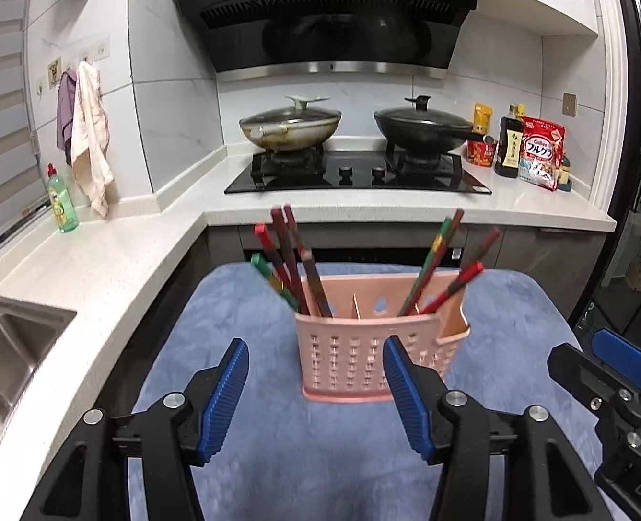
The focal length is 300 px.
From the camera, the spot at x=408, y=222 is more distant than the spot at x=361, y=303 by 36.6 centimeters.
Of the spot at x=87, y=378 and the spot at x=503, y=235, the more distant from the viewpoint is the spot at x=503, y=235.
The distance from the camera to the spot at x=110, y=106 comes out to 52.7 centimeters.
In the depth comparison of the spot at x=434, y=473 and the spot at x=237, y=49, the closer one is the spot at x=434, y=473.
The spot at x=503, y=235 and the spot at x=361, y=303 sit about 60.6 centimeters from each other.
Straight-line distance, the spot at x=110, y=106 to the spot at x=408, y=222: 81.5 centimeters.
